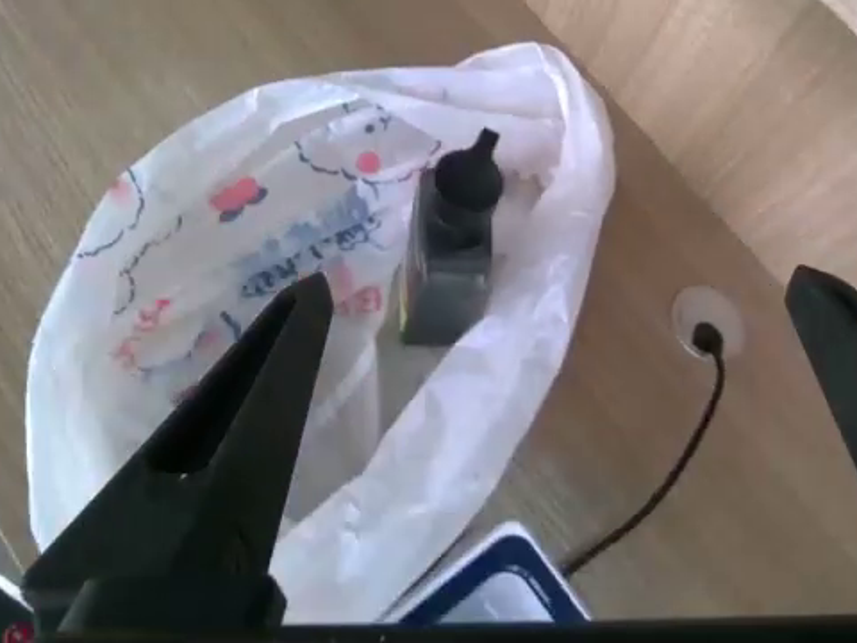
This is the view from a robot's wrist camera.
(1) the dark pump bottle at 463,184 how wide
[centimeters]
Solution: 4 centimeters.
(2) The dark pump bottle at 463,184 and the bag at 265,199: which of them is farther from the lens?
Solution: The bag.
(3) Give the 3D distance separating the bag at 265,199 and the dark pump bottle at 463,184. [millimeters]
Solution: 142 millimeters.
